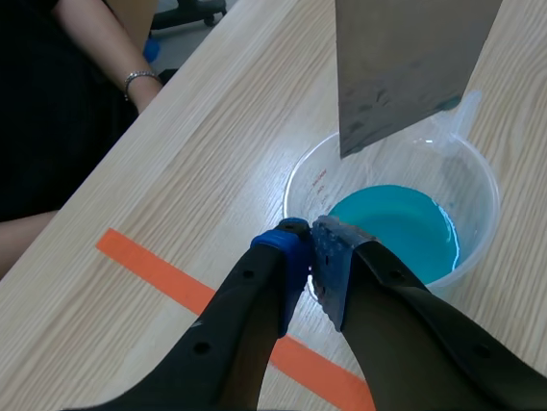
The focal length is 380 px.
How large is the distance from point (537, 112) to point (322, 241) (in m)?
0.246

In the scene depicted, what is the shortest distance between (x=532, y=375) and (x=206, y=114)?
0.336 meters

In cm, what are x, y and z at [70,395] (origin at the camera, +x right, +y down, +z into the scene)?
(-13.9, 13.0, 25.4)

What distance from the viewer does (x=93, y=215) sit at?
332mm

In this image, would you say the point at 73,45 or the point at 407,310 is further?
the point at 73,45

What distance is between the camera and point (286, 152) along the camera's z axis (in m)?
0.310

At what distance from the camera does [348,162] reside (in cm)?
21.2

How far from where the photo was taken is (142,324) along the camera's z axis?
10.50 inches

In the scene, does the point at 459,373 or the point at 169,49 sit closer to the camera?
the point at 459,373

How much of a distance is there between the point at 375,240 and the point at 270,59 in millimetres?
311

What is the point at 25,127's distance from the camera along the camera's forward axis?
46.2cm

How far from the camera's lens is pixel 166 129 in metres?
0.362

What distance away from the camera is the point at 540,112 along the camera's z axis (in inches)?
10.56

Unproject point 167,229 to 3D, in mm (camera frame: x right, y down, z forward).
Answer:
(-84, 19, 303)

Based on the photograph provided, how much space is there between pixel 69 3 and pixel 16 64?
172 millimetres

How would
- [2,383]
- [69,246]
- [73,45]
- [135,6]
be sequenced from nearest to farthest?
[2,383]
[69,246]
[73,45]
[135,6]

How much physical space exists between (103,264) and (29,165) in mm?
253

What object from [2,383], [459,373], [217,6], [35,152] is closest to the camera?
[459,373]

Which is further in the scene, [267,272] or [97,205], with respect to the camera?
[97,205]

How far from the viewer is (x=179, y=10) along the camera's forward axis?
5.079ft

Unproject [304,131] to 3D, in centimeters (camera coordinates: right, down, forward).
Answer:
(2.6, -6.1, 31.6)

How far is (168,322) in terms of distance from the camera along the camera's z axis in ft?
0.860
